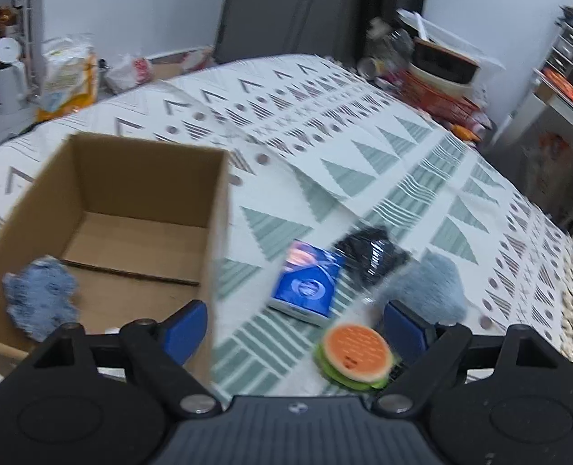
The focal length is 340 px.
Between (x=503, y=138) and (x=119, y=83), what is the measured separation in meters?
1.322

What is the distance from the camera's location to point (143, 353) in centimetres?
7.8

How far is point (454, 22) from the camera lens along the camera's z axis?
832 millimetres

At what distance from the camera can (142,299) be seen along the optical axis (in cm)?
25.9

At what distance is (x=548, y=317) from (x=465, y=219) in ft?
0.651

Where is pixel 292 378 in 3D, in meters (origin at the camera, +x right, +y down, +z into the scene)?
(0.004, 0.113, 0.243)

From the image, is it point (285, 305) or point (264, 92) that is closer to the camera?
point (285, 305)

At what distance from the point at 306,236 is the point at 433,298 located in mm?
152

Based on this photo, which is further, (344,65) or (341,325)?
(344,65)

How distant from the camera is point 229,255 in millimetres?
317

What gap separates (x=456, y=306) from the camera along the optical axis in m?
0.240

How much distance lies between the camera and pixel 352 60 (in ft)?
2.654

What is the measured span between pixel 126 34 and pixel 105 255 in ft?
4.226

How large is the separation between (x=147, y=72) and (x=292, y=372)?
135.2cm

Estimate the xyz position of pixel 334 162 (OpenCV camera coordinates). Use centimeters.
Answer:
(6.6, -9.6, 45.4)

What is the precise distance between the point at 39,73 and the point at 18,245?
121.3cm

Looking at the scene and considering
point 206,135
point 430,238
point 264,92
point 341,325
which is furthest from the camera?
point 264,92

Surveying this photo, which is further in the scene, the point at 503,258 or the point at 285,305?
the point at 503,258

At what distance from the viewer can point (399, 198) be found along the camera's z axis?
43.5 centimetres

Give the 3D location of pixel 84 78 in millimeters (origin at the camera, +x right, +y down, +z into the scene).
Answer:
(-720, -537, 943)

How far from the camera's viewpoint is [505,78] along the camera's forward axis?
0.814m

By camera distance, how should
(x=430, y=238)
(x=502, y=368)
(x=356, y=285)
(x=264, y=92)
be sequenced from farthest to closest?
(x=264, y=92) → (x=430, y=238) → (x=356, y=285) → (x=502, y=368)

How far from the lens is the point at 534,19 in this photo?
2.119ft
